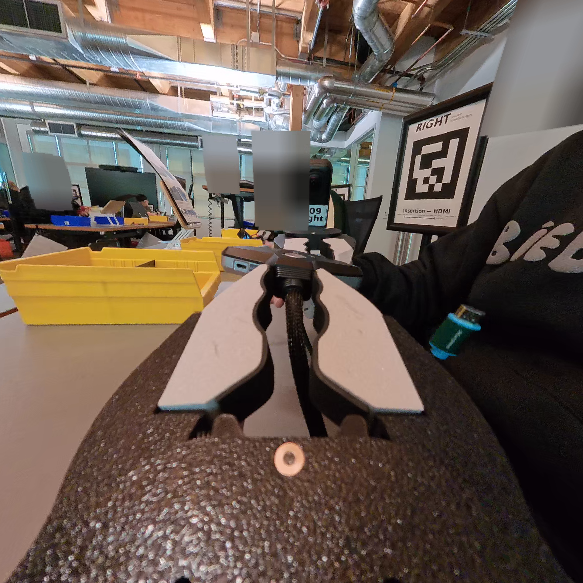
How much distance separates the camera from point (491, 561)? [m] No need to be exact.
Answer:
0.04 m.
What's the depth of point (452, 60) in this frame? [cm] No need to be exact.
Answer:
300 cm.
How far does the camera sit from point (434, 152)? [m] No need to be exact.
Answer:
0.63 m.
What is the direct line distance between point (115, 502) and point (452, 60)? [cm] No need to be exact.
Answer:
459 cm.
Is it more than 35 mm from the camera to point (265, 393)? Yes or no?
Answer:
Yes.
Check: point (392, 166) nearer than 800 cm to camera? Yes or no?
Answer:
Yes.
